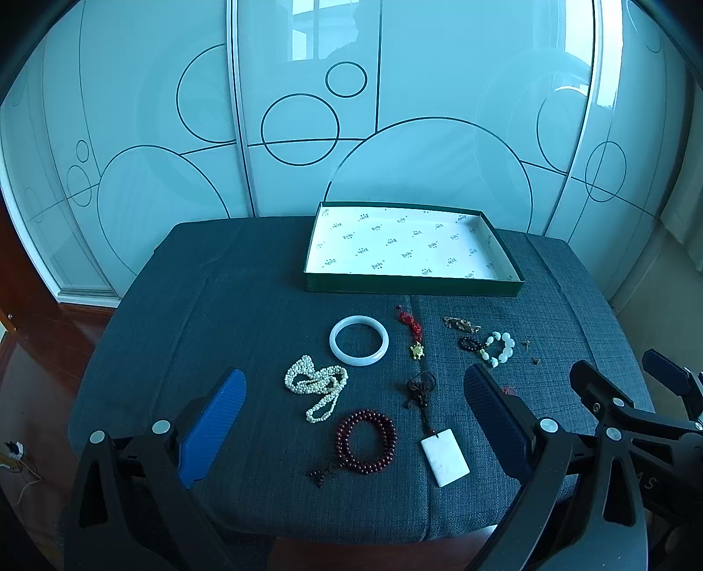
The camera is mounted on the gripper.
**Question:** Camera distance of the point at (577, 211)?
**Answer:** 518 mm.

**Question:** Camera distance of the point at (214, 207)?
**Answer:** 545 mm.

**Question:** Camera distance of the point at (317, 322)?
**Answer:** 337 mm.

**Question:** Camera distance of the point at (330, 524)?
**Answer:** 174 mm.

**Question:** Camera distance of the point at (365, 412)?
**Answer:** 253 mm.

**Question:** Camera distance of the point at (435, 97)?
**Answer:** 372 mm.

